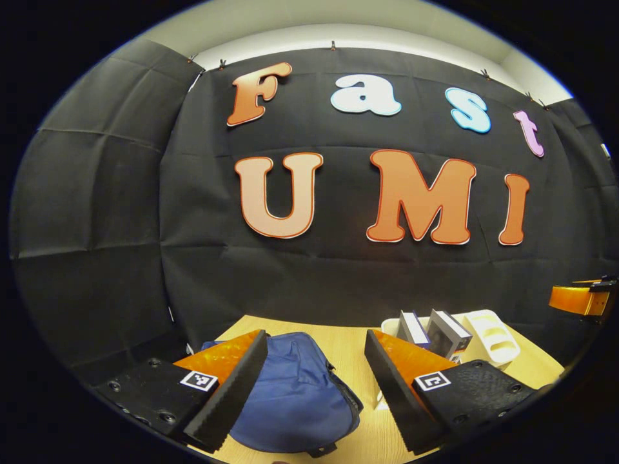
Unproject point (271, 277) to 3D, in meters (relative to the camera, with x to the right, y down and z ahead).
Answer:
(-0.143, 0.190, 0.736)

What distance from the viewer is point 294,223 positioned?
2.208ft

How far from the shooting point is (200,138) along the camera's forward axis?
0.668 m

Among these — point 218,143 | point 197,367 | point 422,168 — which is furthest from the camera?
point 218,143

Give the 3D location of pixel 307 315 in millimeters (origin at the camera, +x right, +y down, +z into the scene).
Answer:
(-10, 368, 741)

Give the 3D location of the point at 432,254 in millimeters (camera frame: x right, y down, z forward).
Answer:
(417, 86, 604)

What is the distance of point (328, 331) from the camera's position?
684mm

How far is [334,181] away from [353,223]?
0.532ft

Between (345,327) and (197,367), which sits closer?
(197,367)

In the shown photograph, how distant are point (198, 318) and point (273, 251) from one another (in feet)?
1.566

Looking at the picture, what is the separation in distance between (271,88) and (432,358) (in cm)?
94.8

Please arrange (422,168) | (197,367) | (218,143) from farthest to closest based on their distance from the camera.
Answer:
(218,143) → (422,168) → (197,367)

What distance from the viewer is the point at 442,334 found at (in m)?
0.323

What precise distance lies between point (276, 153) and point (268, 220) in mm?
268

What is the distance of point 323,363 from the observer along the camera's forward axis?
0.406 m

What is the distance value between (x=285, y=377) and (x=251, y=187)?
65.5 cm

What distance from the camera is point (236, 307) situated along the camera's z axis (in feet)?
2.590

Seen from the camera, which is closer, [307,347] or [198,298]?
[307,347]

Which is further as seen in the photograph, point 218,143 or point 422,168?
point 218,143

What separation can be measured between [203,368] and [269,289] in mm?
705

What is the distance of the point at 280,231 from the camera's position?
687 millimetres

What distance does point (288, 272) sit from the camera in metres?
0.717

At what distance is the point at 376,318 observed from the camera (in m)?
0.685
